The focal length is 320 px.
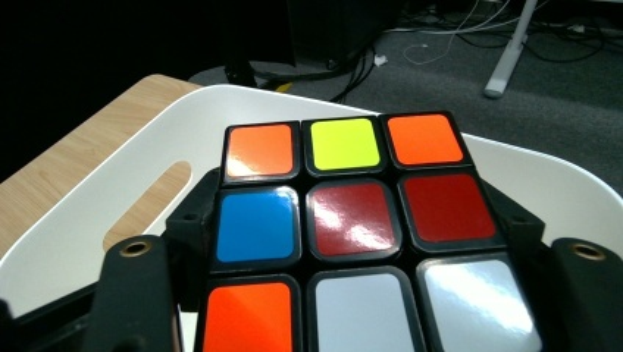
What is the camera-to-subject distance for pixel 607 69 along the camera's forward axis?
1311 mm

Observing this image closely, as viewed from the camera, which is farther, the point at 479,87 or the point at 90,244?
the point at 479,87

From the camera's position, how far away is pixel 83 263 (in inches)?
7.72

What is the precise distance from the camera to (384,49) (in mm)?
1631

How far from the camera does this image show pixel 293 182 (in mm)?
82

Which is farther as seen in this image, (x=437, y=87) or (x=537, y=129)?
(x=437, y=87)

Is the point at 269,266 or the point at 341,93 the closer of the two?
the point at 269,266

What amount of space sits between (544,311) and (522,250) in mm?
13

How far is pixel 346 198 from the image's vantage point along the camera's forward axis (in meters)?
0.077

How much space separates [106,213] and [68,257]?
3.2cm

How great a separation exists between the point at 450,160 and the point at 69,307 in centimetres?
9.3

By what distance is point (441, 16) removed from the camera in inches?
67.96

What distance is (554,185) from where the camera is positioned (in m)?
0.151

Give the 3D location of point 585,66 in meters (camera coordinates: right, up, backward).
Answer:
(1.167, 0.468, -1.341)

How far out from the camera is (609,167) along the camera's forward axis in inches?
40.28

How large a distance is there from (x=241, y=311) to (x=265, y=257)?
0.47 inches

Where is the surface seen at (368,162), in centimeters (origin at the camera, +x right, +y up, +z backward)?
(1.5, 0.4, -8.4)

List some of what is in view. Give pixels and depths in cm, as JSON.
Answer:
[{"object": "puzzle cube", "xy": [346, 235], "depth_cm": 7.2}]
